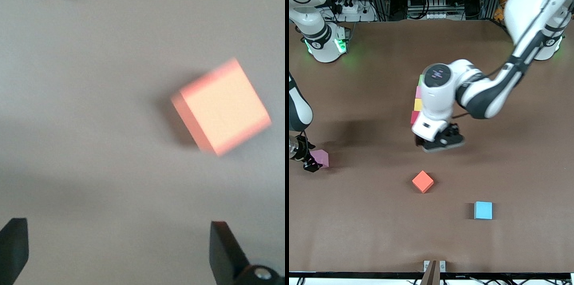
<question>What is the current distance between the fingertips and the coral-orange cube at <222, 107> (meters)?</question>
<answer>0.152 m</answer>
